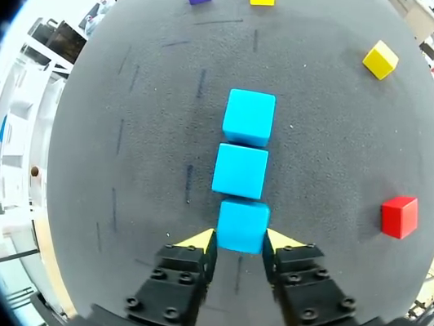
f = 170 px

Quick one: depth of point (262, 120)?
101 mm.
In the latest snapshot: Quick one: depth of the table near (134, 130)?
153 mm.
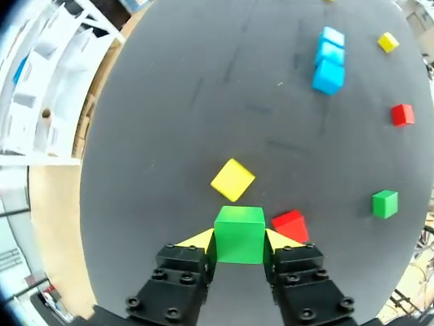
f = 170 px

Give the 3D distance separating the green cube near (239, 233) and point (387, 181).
241 mm.
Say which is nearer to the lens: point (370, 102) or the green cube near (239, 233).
The green cube near (239, 233).
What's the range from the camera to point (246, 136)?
192 mm.
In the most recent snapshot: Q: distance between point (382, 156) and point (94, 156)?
441 mm.
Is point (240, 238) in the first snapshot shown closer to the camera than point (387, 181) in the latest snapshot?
Yes.
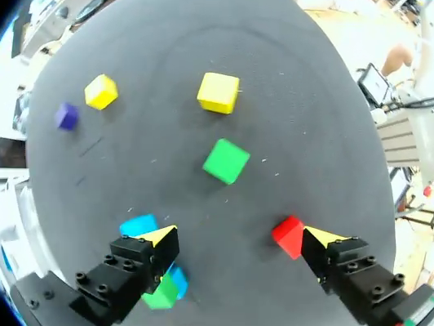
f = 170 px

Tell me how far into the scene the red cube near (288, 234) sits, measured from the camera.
141 mm.
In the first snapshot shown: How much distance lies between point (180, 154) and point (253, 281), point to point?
125 mm.
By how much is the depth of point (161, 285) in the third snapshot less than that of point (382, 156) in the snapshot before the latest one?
30 mm.
